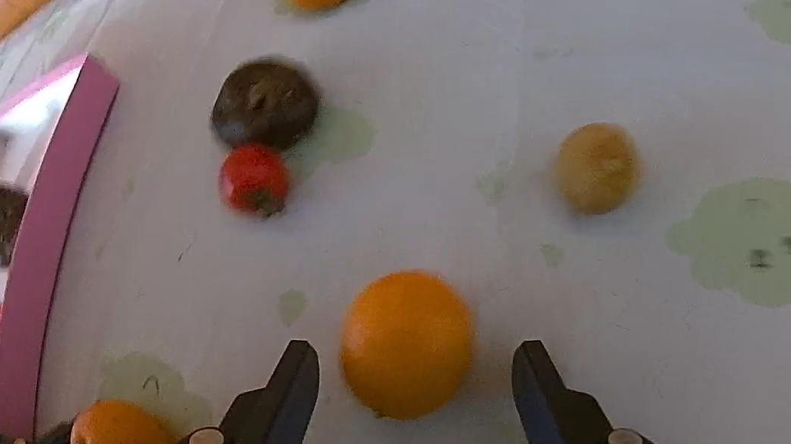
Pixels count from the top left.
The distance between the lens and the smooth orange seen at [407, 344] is 11.0cm.
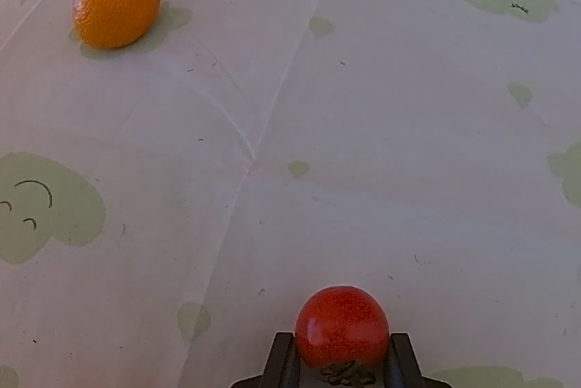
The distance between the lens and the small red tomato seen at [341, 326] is 10.9cm.
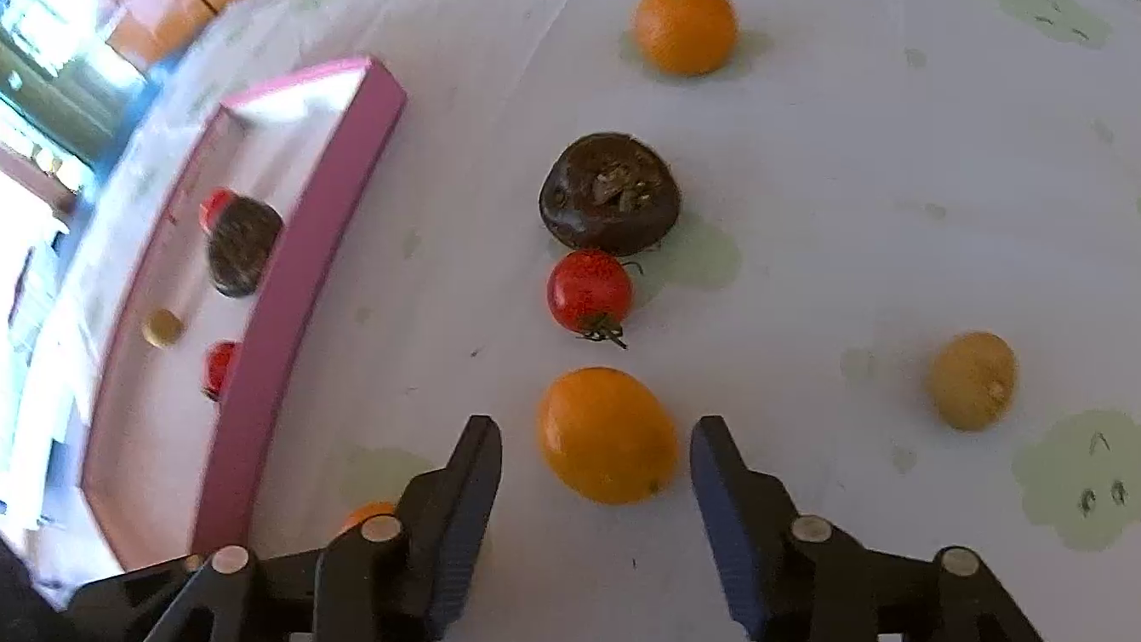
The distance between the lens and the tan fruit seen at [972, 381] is 10.8cm.
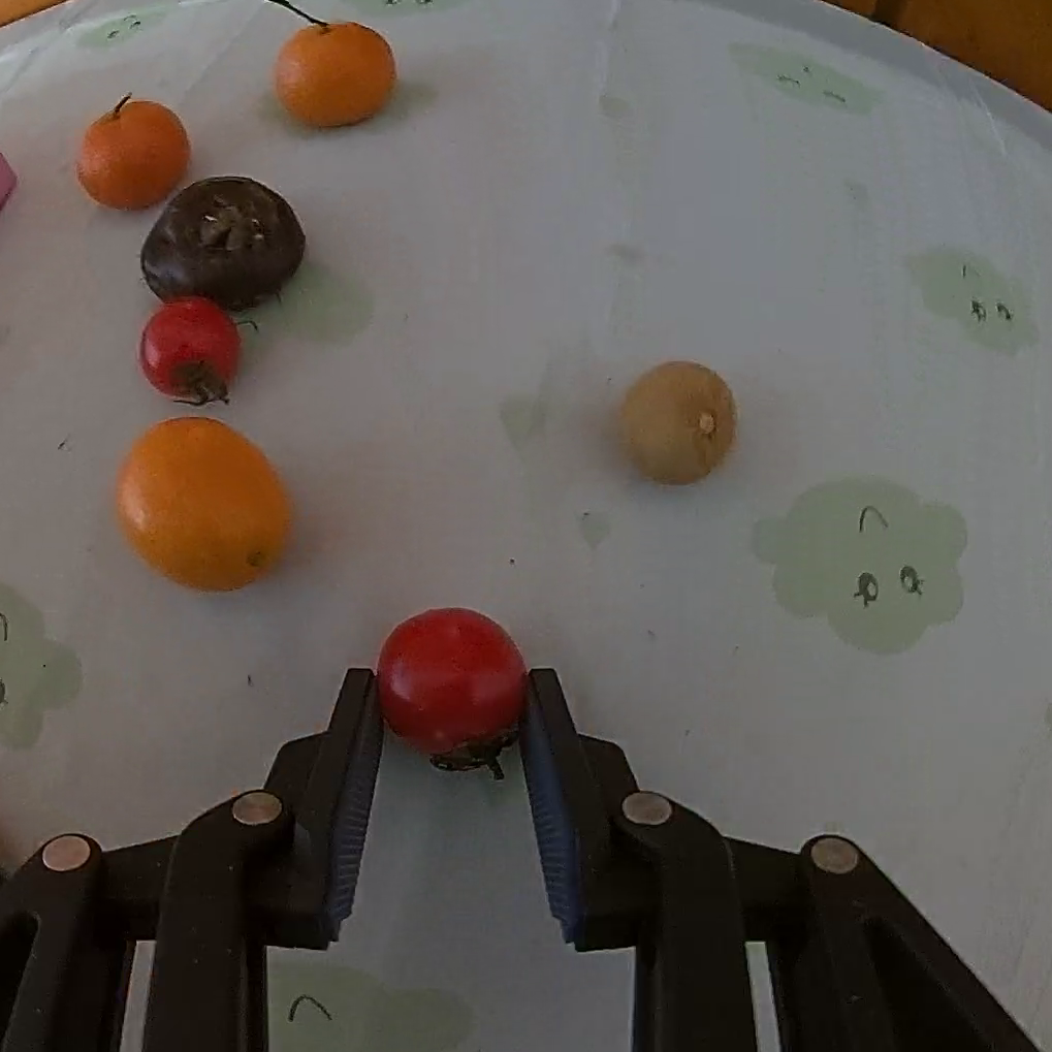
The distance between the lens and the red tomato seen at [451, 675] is 10.5cm.
